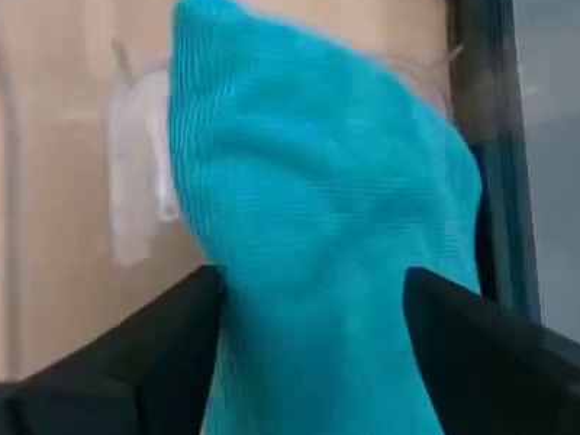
### Let me know the depth of point column 524, row 83. Reply in plain English.
About 22.4 centimetres.

### Order point column 569, row 5 and point column 296, row 382 by distance to the camera: which is closest? Reply in plain English.
Point column 296, row 382, it seems.

### Work out how far point column 427, row 355 is from the camera's viewpoint. Reply in plain English.
Depth: 8.1 centimetres.

### I need to know if point column 311, row 366 is closer than 20 centimetres to the camera.
Yes.

### Tell me which of point column 458, row 13 and point column 384, row 222 sits nearer to the lens. Reply in plain English.
Point column 384, row 222 is closer to the camera.

### what's the real distance point column 311, row 366 to point column 458, row 13
Reply in plain English.
That's roughly 18.2 centimetres.

### What is the Euclidean distance between point column 296, row 382 and point column 569, row 5? Reply in plain English.
Around 23.0 centimetres, point to point.

